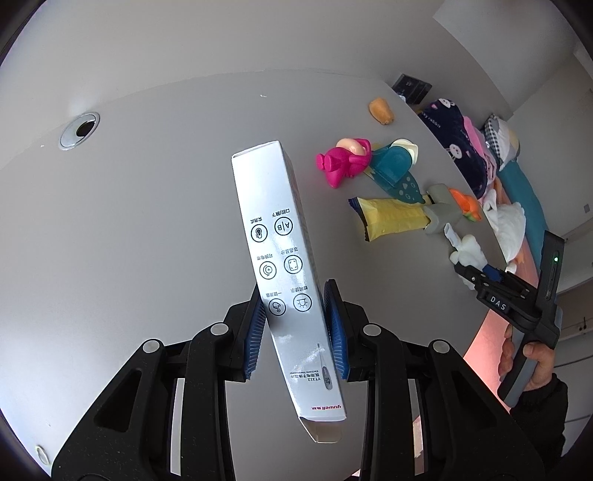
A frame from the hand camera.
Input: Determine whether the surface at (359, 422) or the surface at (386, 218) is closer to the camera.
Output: surface at (359, 422)
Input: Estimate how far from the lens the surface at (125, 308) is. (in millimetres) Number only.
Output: 128
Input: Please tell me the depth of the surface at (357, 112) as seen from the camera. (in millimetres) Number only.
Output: 308
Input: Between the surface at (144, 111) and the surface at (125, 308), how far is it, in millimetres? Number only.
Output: 214
